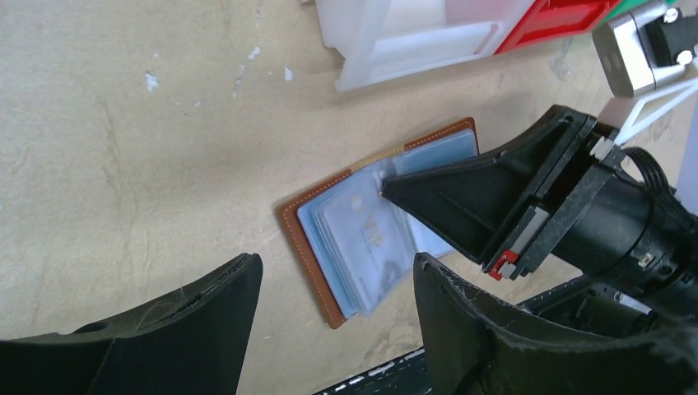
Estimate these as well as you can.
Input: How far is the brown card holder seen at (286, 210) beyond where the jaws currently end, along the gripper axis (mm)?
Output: Around 64mm to go.
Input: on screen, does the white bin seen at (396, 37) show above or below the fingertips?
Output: The white bin seen at (396, 37) appears above the fingertips in the camera image.
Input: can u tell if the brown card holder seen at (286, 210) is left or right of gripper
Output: Confirmed: left.
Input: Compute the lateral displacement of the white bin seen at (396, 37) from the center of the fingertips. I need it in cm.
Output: 3.0cm right to line up with the white bin seen at (396, 37).
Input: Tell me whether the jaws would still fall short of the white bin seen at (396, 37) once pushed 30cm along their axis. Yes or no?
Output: No
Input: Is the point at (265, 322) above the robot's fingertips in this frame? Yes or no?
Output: No.
